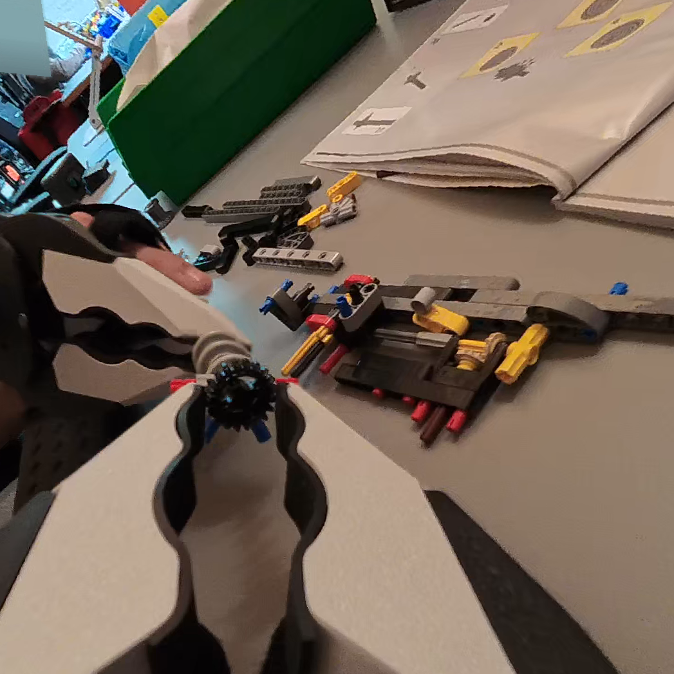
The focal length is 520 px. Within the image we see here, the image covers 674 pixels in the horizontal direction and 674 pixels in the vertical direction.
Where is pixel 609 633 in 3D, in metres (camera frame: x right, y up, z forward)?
(0.068, -0.076, 0.133)

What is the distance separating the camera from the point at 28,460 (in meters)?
0.311

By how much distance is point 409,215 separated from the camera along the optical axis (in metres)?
0.324

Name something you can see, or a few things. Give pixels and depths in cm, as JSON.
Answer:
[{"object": "grey table", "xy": [566, 528], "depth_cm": 15.8}, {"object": "open instruction booklet", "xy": [599, 106], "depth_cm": 27.4}, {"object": "black toothed gear", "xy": [239, 394], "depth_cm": 14.2}, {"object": "green bin", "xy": [244, 60], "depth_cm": 54.3}]

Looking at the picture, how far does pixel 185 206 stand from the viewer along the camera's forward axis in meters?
0.566

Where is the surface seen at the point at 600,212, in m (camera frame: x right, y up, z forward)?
(0.100, 0.044, 0.244)

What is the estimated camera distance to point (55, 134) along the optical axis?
2.879m

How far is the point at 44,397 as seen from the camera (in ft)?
0.771

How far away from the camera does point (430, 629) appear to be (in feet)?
0.219

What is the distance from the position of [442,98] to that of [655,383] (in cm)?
26.9

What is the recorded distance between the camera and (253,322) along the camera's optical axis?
329 millimetres

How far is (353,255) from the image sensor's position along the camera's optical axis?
32.5 cm
